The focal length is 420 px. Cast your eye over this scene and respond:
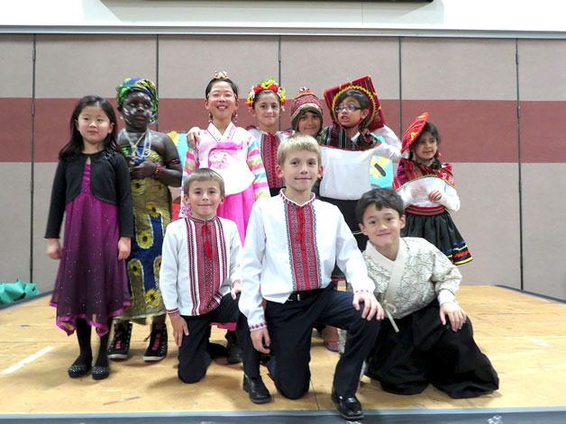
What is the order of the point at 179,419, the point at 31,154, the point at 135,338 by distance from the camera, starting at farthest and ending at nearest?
the point at 31,154 → the point at 135,338 → the point at 179,419

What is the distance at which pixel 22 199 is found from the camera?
466cm

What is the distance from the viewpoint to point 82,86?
4719mm

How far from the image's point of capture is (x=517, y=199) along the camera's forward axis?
4.84 metres

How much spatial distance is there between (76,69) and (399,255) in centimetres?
438

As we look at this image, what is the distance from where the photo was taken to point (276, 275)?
175 cm

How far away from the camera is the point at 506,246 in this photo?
4820 mm

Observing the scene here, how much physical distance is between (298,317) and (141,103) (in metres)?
1.43

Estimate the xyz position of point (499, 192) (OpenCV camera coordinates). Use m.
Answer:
(2.48, -0.23, 4.84)

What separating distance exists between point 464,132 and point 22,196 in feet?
16.4

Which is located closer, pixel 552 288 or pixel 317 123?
pixel 317 123

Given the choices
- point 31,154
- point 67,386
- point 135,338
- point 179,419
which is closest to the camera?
point 179,419

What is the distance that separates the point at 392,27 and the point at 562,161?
249cm

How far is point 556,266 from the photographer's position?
4.84 m

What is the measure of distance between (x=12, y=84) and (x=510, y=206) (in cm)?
576

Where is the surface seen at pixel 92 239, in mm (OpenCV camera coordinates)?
(-895, 127, 1989)

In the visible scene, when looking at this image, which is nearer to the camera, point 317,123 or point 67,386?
point 67,386

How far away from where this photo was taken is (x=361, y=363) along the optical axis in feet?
5.38

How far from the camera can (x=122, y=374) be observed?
2.02m

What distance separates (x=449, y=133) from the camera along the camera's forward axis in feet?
15.9

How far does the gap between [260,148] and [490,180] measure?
3.27 m

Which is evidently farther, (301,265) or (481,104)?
(481,104)

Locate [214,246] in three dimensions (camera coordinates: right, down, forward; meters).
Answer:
(-0.33, 0.16, 2.03)
